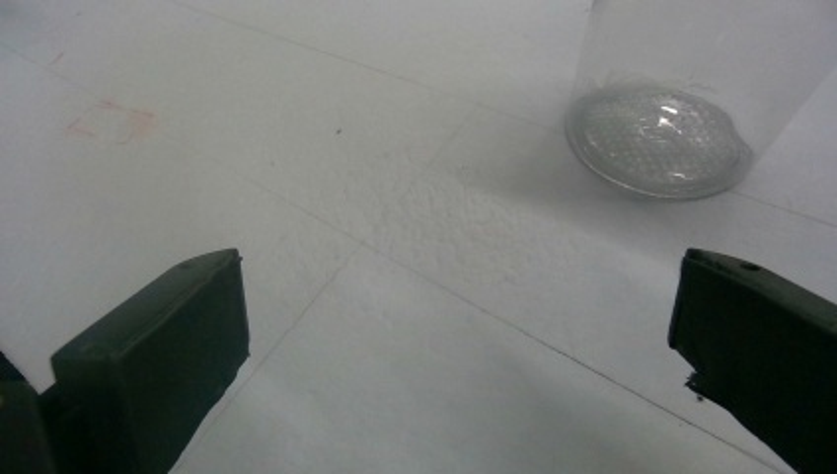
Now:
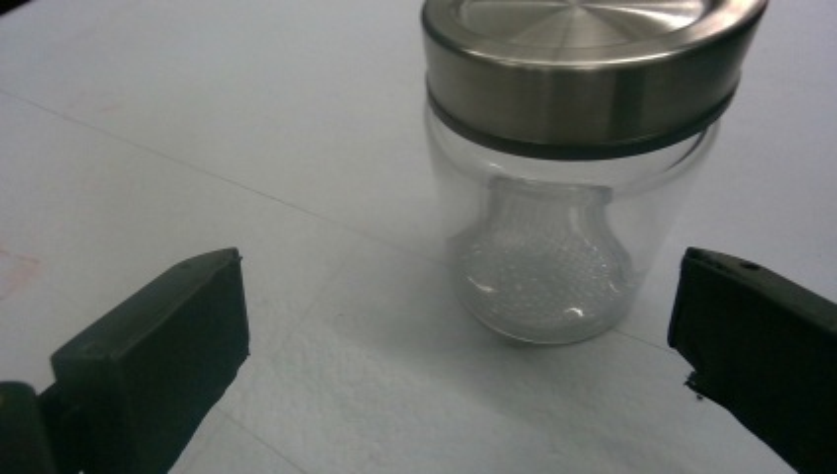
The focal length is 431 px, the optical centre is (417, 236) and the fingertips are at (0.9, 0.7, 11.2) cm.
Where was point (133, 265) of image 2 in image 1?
[247, 121]
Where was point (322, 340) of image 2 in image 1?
[447, 187]
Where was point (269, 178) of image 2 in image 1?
[374, 55]
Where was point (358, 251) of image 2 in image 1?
[473, 118]
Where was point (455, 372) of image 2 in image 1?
[579, 216]
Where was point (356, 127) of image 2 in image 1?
[459, 14]
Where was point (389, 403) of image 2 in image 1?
[519, 238]
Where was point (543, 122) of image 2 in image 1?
out of view
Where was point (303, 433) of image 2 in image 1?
[437, 258]
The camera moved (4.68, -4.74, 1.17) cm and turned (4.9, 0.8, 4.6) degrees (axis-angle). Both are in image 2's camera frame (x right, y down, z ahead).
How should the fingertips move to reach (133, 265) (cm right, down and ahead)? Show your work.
Same point in image 1: (247, 121)
Lens distortion: small
Without the rotation = (247, 121) rotated by (-4.9, -0.8, -4.6) degrees = (236, 173)
Shift in x = 236 - 133 = 103 px
Pixels from centre = 236 - 417 = -181 px
Depth = (focal length * move right - pixels from centre * move ahead) / shift = (431 * 4.68 - (-181) * 1.17) / 103 = (2017.08 - (-211.77)) / 103 = 2228.85 / 103 = 21.6 cm
Right of the camera: about -14.4 cm
Down from the camera: about 1.5 cm
From the fingertips = (right, down, depth) - fingertips = (-14.4, 1.5, 21.6) - (0.9, 0.7, 11.2) = (-15.3, 0.8, 10.4) cm
Between the fingers? no
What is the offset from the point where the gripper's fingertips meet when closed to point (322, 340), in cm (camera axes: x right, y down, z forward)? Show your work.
Same point in image 1: (447, 187)
Lens distortion: small
Without the rotation = (447, 187) rotated by (-4.9, -0.8, -4.6) degrees = (438, 222)
Shift in y = 222 - 340 = -118 px
Pixels from centre = 222 - 236 = -14 px
Depth = (focal length * move down - pixels from centre * move ahead) / shift = (431 * (-4.74) - (-14) * 1.17) / (-118) = (-2042.94 - (-16.38)) / (-118) = -2026.56 / (-118) = 17.2 cm
Right of the camera = (x - centre x) * depth / focal length = (322 - 417) * 17.2 / 431 = -3.8 cm
Down from the camera = (y - centre y) * depth / focal length = (340 - 236) * 17.2 / 431 = 4.2 cm
From the fingertips = (right, down, depth) - fingertips = (-3.8, 4.2, 17.2) - (0.9, 0.7, 11.2) = (-4.7, 3.5, 6.0) cm
Between the fingers? no
